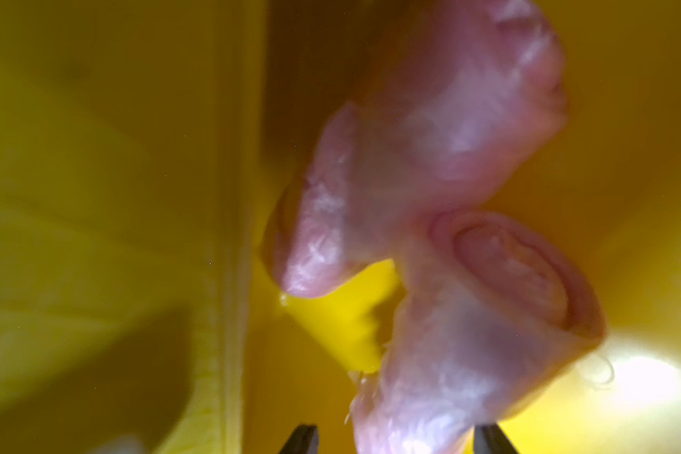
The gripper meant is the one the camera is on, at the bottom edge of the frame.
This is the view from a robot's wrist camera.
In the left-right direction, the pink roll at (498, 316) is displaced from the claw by 2.3 centimetres to the right.
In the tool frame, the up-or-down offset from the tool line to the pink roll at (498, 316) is 4.1 centimetres up.
